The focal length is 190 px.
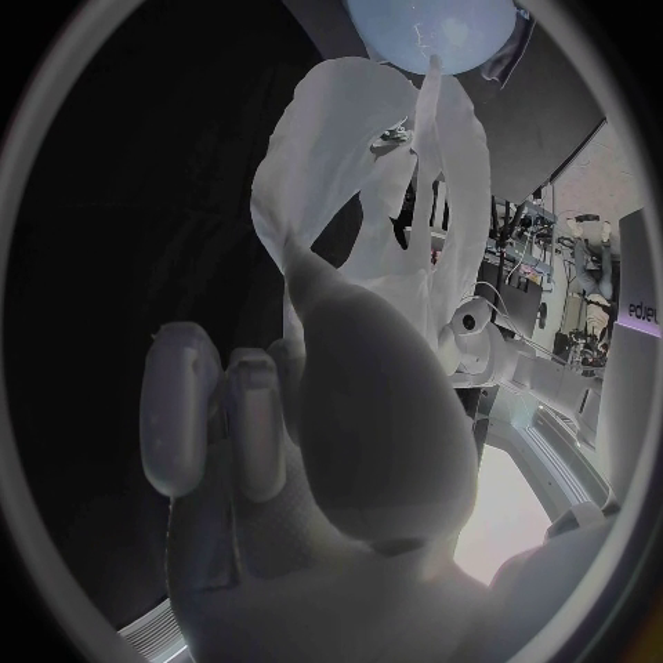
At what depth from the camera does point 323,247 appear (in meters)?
0.961

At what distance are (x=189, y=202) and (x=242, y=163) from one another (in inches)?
7.43

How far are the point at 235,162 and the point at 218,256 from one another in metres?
0.229

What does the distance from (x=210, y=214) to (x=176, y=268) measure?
0.150 meters

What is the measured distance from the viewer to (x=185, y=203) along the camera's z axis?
0.346m

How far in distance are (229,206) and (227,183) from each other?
2.23 inches

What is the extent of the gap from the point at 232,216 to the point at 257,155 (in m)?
0.183

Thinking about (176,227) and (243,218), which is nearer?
(176,227)

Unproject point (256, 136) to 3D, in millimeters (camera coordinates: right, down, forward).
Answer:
(-217, -484, 435)

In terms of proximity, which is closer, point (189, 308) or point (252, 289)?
point (189, 308)

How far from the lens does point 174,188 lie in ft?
1.016

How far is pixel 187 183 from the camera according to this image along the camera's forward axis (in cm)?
33.0

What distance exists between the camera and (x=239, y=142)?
404mm

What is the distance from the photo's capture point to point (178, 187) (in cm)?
31.7

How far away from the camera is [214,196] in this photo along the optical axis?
0.407 meters

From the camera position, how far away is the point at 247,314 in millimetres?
608

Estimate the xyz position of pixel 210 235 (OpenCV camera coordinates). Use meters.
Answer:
(-0.318, -0.209, 0.431)

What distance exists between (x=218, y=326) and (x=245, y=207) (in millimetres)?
306

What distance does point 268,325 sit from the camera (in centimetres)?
70.3

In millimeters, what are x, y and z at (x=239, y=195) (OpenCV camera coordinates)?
(-261, -326, 472)
